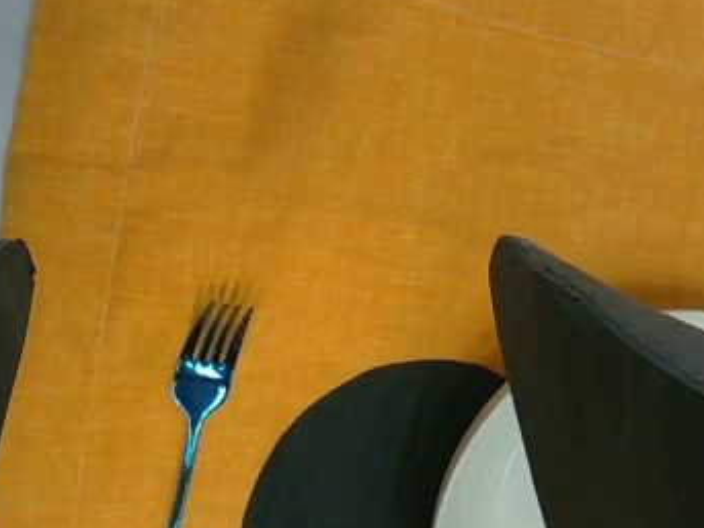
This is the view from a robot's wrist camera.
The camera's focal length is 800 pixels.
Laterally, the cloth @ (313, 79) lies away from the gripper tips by 0.021 meters right.
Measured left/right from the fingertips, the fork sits 0.019 meters left.
